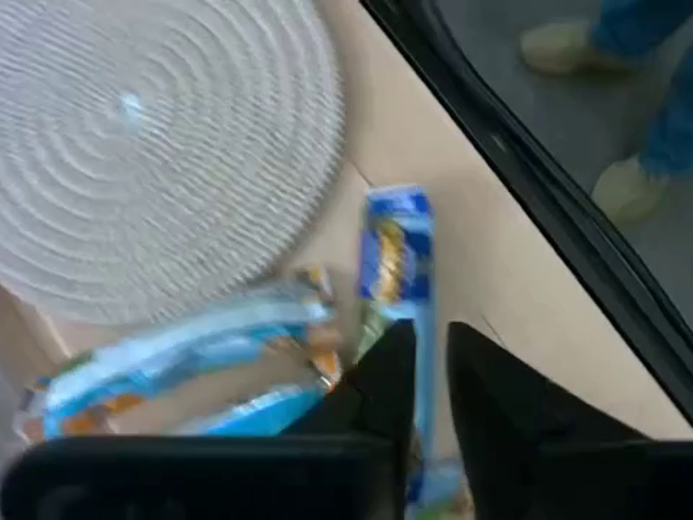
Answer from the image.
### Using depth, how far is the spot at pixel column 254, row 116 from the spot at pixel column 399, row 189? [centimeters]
Approx. 8.3 cm.

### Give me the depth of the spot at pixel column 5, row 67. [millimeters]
Approx. 258 mm.

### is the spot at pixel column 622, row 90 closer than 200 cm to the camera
Yes.

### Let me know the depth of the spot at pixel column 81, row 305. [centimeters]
Approx. 24.1 cm.

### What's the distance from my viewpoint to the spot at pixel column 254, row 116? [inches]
Approx. 9.6 in.

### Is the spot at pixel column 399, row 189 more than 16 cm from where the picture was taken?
Yes.

